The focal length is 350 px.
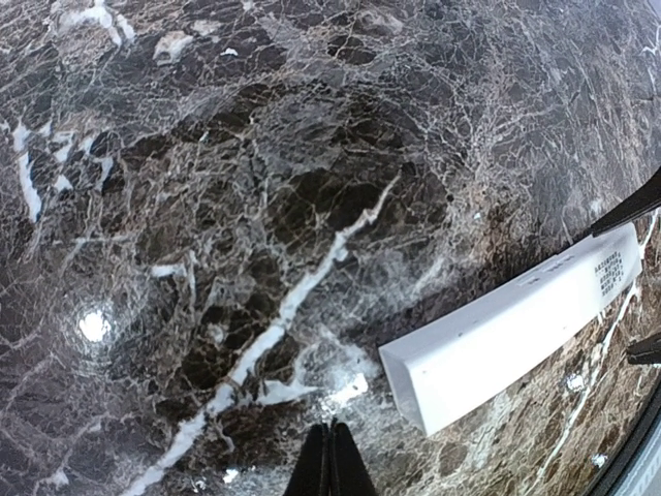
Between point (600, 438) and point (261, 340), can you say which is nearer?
point (261, 340)

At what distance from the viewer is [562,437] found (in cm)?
14.7

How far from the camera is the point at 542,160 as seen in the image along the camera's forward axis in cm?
15.0

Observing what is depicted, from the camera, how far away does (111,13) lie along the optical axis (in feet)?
0.34

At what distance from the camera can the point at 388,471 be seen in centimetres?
12.0

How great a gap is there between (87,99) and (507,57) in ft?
0.64

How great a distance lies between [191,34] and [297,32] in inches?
1.63

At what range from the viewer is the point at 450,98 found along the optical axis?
0.14 meters

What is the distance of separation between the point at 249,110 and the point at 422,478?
0.16m

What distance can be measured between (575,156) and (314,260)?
0.524ft

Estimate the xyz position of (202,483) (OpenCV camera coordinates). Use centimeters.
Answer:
(-4.3, 8.3, 10.3)

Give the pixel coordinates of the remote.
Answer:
[528, 326]

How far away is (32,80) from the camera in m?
0.09

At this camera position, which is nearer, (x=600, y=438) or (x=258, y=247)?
(x=258, y=247)

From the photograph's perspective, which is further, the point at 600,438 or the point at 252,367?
the point at 600,438

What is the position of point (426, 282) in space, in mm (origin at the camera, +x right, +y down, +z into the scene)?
(39, 12, 128)

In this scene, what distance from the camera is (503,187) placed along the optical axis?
14.1cm

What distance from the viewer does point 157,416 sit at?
101mm
